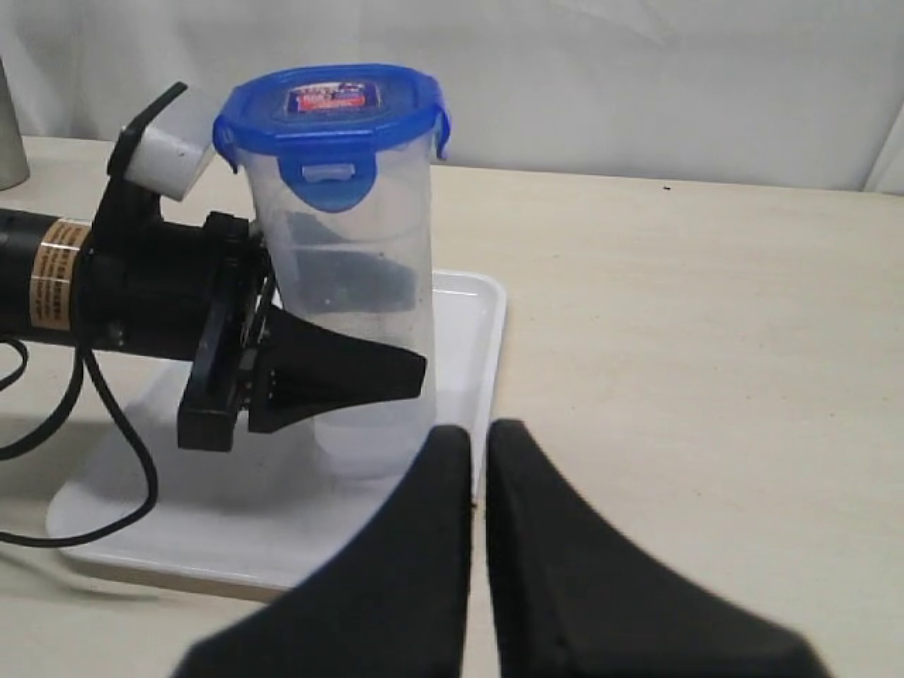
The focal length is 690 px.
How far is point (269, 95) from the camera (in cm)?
27.3
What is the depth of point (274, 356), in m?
0.274
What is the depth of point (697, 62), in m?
0.616
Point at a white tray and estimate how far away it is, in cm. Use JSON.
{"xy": [256, 516], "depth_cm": 34.0}
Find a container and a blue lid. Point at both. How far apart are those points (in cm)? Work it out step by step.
Container: pixel (334, 141), depth ≈ 24.2 cm
Blue lid: pixel (318, 113), depth ≈ 25.7 cm
Difference across the image ≈ 1.6 cm
Depth difference = 25.7 - 24.2 = 1.5 cm
Straight-line distance = √(difference across the image² + depth difference²) = √(1.6² + 1.5²) = 2.2 cm
